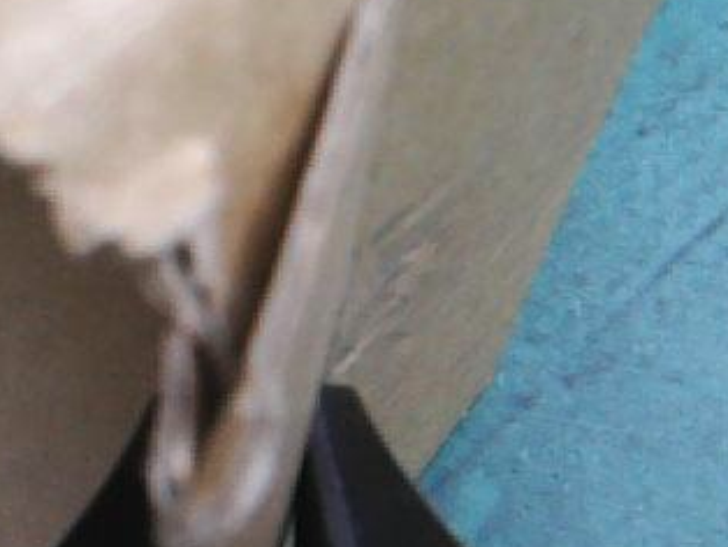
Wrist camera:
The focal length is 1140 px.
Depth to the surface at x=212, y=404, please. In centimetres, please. Looks like 8.6 centimetres.
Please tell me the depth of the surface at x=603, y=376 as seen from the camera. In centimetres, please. I'd say 25.2 centimetres.
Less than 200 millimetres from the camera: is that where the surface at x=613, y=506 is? no
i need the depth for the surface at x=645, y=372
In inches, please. 9.9 inches.
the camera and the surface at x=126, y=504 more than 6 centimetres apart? yes
